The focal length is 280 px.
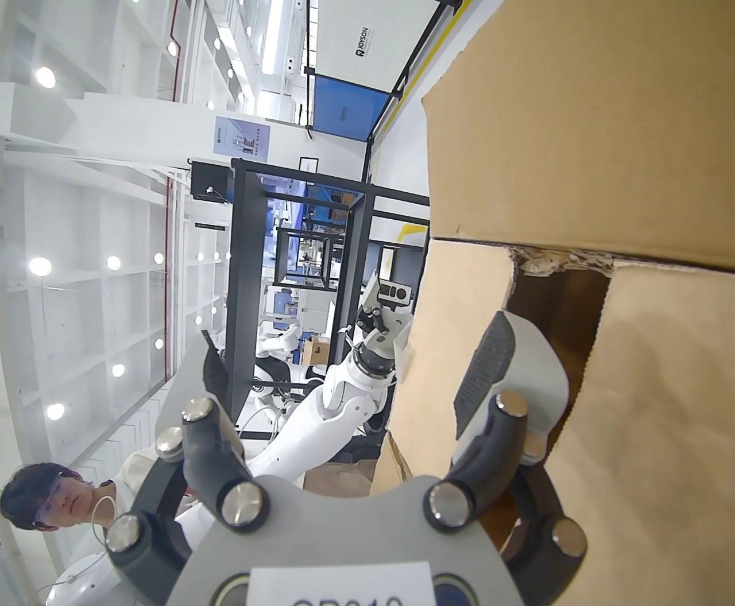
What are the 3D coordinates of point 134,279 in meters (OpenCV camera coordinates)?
(-3.424, -0.401, 4.167)

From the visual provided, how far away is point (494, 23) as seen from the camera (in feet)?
0.436

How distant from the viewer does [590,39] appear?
3.43 inches

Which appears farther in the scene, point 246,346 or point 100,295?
point 100,295

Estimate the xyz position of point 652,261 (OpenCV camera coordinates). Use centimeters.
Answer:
(10.2, -1.6, 8.8)

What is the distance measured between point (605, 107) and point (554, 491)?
128 millimetres

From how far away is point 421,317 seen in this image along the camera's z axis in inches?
10.83

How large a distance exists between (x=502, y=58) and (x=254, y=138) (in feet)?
11.015

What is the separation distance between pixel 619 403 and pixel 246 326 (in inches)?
34.35

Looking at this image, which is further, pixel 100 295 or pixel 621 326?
pixel 100 295

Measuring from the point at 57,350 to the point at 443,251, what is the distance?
4568 millimetres

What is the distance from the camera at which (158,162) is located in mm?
2842

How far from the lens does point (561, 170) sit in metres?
0.114

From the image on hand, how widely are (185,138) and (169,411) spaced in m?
3.699

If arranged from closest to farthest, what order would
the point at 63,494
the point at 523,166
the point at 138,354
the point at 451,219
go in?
the point at 523,166 → the point at 451,219 → the point at 63,494 → the point at 138,354

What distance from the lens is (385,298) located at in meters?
0.434

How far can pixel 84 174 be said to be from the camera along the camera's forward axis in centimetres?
307.5

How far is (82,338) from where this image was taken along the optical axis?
3.397 meters

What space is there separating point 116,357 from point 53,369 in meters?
0.947

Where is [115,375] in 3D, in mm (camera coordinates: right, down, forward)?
(-3533, 1007, 3966)

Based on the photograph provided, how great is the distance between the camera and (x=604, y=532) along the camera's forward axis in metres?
0.098

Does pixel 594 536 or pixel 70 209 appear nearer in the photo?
pixel 594 536

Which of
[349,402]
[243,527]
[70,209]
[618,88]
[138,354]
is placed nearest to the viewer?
[243,527]
